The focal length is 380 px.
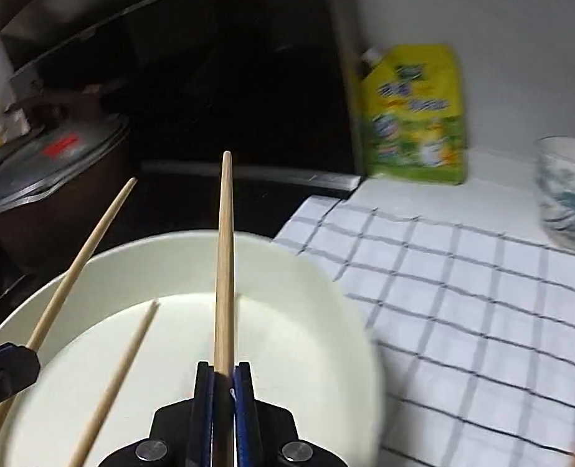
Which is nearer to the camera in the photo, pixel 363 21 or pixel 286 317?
pixel 286 317

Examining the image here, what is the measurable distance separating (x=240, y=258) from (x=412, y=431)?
0.581 feet

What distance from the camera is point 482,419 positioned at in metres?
0.214

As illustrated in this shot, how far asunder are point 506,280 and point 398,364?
0.452ft

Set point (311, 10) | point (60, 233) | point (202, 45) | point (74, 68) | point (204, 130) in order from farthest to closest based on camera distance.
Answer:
point (74, 68), point (204, 130), point (202, 45), point (311, 10), point (60, 233)

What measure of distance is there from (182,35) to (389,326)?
458 mm

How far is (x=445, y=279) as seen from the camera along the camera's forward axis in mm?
322

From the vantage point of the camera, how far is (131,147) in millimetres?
363

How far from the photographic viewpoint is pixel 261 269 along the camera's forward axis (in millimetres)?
282

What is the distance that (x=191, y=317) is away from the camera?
298mm

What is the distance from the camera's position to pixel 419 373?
0.254 m

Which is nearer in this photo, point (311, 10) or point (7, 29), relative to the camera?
point (311, 10)

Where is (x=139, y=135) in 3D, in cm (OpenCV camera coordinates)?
(-26.1, -18.6, 64.9)

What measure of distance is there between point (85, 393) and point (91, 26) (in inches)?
23.80

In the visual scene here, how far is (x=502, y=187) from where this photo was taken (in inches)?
17.47

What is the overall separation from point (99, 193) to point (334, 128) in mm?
287

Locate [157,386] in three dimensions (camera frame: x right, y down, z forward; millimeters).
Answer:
(-91, 109, 245)

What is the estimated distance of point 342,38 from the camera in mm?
396

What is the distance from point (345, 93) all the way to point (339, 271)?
21.6 cm

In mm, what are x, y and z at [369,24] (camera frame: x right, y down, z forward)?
(115, -271, 436)

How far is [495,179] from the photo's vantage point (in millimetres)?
446

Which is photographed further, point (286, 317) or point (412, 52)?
point (412, 52)

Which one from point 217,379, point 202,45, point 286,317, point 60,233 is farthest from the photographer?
point 202,45
